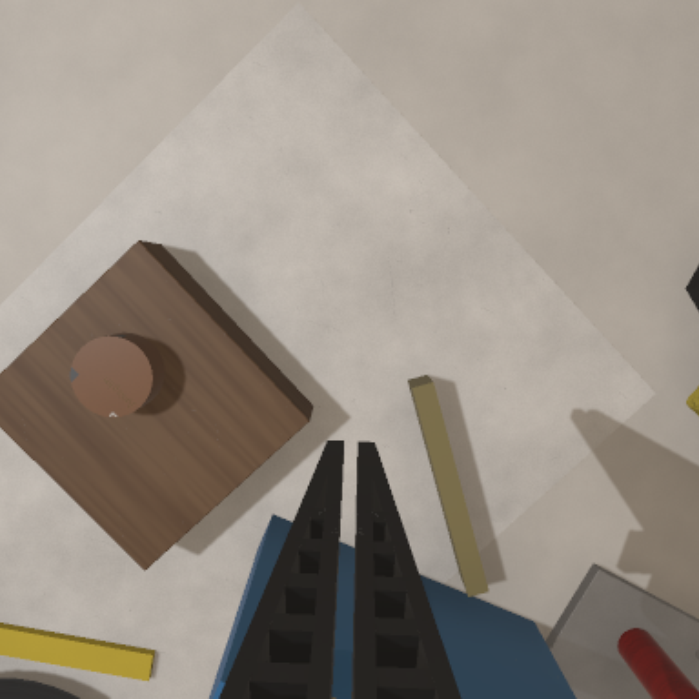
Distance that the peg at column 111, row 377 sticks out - 1.8 cm
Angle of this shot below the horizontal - 84°
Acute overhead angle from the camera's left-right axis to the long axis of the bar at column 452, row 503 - 75°
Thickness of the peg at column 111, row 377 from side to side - 3.5 cm
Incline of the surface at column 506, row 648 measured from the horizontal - 90°
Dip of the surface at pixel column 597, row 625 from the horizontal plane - 0°
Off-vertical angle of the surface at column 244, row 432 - 90°
